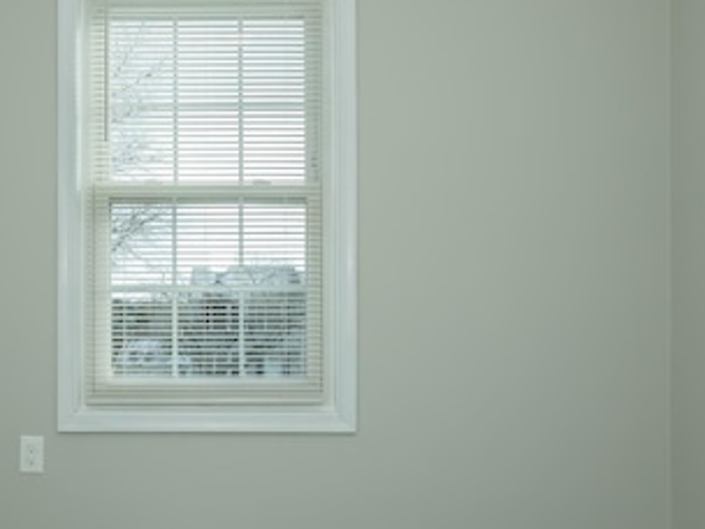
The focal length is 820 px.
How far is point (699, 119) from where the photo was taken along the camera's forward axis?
3067mm

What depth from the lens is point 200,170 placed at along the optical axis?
9.99ft

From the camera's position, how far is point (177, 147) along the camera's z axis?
3035 mm

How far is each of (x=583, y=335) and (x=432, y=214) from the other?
0.70 metres

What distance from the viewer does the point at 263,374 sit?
309cm

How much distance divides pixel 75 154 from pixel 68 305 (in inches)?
21.9

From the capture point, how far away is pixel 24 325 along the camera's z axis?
9.29 ft

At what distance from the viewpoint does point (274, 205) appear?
10.2 feet

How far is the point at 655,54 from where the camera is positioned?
127 inches

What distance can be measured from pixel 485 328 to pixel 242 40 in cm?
140

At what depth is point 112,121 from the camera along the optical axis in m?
3.01

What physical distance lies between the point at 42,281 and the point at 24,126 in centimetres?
58

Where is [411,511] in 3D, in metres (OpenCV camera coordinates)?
(0.21, 0.91, 3.04)

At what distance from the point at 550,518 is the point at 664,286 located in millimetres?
943

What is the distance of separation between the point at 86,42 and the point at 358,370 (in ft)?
5.21

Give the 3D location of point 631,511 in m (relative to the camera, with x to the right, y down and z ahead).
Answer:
(1.00, 0.91, 3.17)

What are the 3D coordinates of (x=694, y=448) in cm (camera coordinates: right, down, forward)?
(117, 65, 306)

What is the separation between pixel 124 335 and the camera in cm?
300
